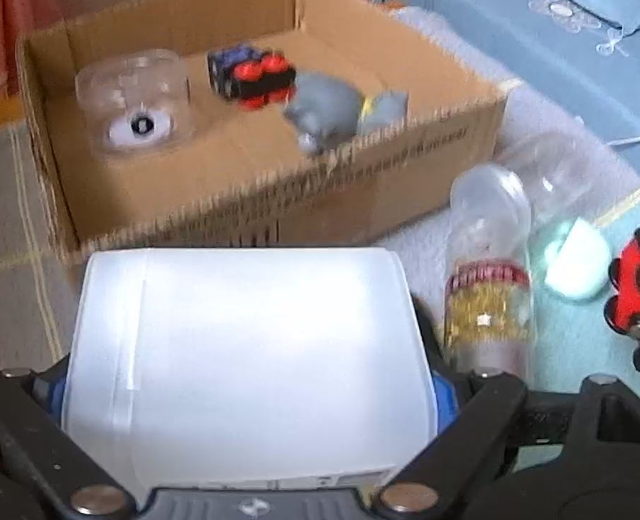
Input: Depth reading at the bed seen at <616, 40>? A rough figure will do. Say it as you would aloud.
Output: Seven hundred eighty-five millimetres.
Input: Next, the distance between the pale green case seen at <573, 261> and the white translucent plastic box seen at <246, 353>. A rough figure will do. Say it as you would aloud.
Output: Two hundred thirty-seven millimetres.
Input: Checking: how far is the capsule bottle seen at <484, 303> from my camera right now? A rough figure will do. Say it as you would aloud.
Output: Two hundred forty millimetres.
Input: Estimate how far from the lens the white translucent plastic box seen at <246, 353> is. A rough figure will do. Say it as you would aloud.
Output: One hundred sixteen millimetres.
